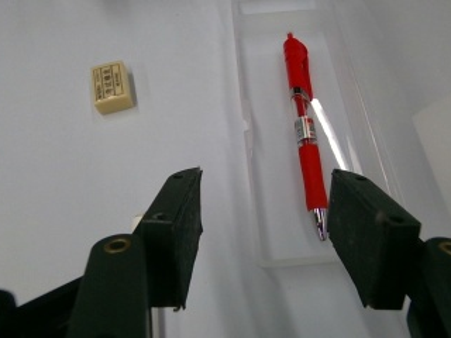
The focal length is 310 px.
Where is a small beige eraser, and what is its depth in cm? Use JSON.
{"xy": [112, 92], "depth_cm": 19.8}
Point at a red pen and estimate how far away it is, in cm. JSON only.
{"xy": [293, 48], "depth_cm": 21.1}
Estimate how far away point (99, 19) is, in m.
0.25
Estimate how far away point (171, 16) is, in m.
0.25
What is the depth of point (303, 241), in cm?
16.7
